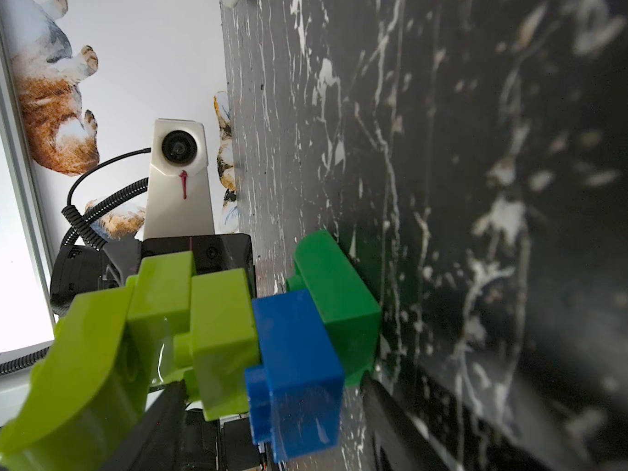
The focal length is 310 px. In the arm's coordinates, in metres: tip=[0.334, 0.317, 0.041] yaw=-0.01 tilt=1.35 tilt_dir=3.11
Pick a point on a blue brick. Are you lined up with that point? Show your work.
Blue brick: pixel (295, 369)
Going straight down, the gripper lands at: (278, 396)
Gap right in the image ≈ 0.008 m
Gap up in the image ≈ 0.019 m
Image right, in the arm's axes = (cos(yaw), sin(yaw)) = (cos(-0.01), sin(-0.01)) = (1.000, -0.010)
Image up, in the arm's axes = (-sin(yaw), cos(yaw)) = (0.010, 1.000)
Move = gap right × image right + gap up × image up = 0.008 × (1.000, -0.010) + 0.019 × (0.010, 1.000) = (0.008, 0.019) m
Goal = tip + move = (0.334, 0.317) + (0.008, 0.019) = (0.342, 0.336) m
Distance to move = √(0.008² + 0.019²) = 0.021 m
Lined up (within 0.02 m)? 0.021 ≥ 0.02, so no
